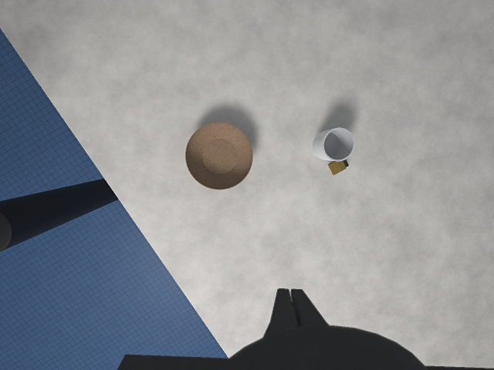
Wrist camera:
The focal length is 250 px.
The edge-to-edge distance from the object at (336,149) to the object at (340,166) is 5 millimeters.
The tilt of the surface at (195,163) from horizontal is 45 degrees.
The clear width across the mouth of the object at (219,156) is 116 millimeters.
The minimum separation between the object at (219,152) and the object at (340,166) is 154 millimeters.
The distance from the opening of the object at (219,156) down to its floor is 32 millimeters.
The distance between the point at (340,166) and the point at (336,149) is 36 millimeters.
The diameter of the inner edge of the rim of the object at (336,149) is 53 millimeters.
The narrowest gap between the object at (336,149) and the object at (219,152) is 120 millimeters.
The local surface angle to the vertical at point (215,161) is 90 degrees.
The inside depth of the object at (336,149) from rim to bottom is 51 millimeters.
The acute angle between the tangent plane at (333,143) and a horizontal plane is 0 degrees.
